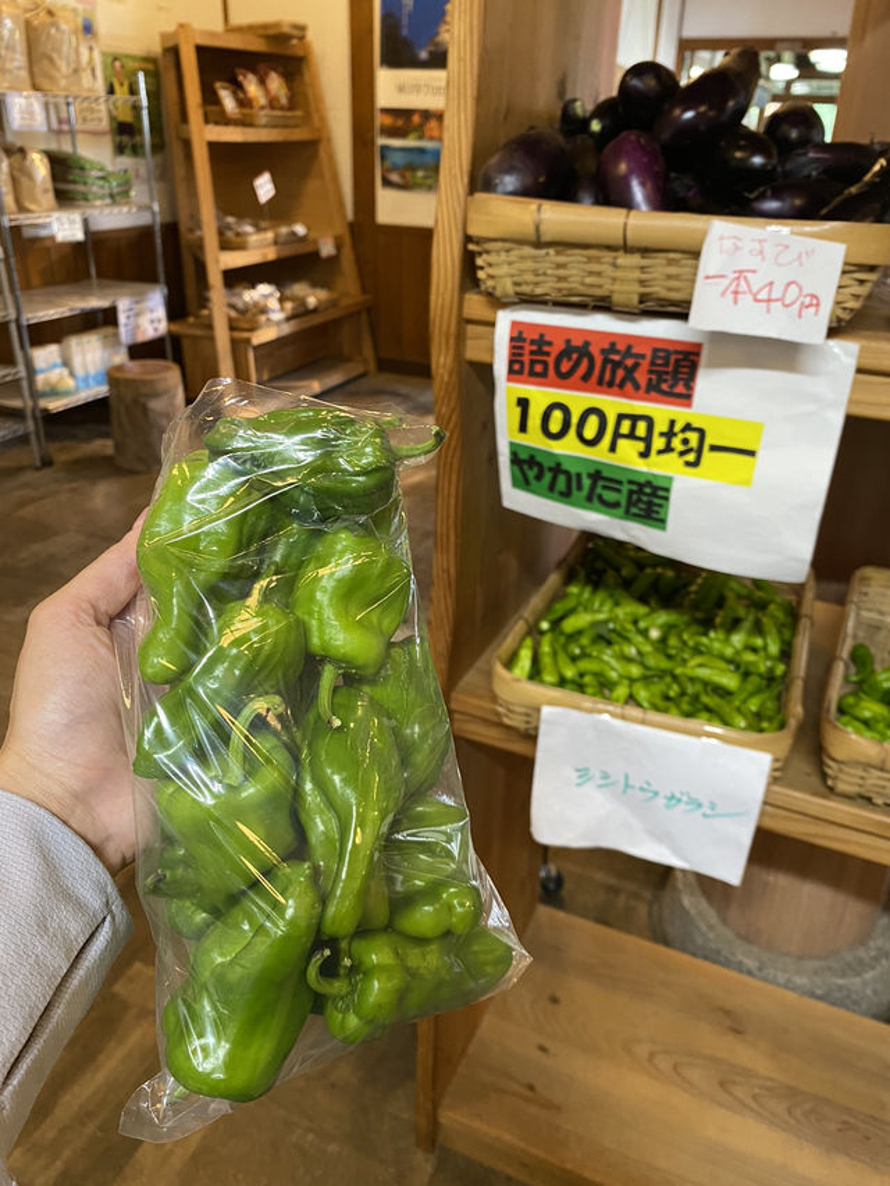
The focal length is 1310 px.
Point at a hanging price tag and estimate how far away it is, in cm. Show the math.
Pixel: (645, 791)
Edge pixels: (534, 766), (757, 819)
Apparent size = sqrt((757 - 534)**2 + (819 - 766)**2) = 229 px
Physical size ~ 21.2 cm
Distance from the camera = focal length * physical size / apparent size = 1310 * 21.2 / 229 = 121.3 cm
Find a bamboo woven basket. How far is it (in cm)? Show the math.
Pixel: (538, 695)
Edge pixels: (491, 665), (803, 695)
Apparent size = sqrt((803 - 491)**2 + (695 - 665)**2) = 313 px
Physical size ~ 29.4 cm
Distance from the camera = focal length * physical size / apparent size = 1310 * 29.4 / 313 = 123.0 cm
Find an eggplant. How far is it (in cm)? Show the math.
Pixel: (830, 161)
Edge pixels: (779, 167), (876, 157)
Apparent size = sqrt((876 - 779)**2 + (167 - 157)**2) = 98 px
Physical size ~ 8.1 cm
Distance from the camera = focal length * physical size / apparent size = 1310 * 8.1 / 98 = 108.3 cm
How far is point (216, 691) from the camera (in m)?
0.837
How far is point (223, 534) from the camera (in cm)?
85.7
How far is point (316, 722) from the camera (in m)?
0.852
